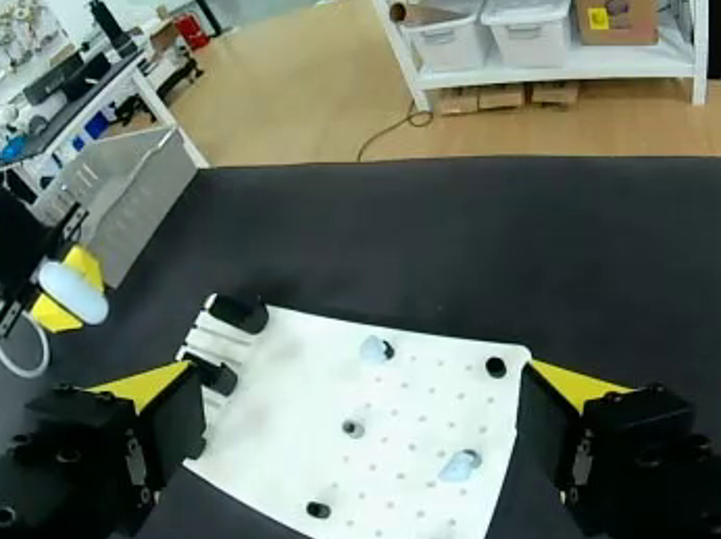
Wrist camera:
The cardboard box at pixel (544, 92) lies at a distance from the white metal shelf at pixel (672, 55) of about 0.542 m.
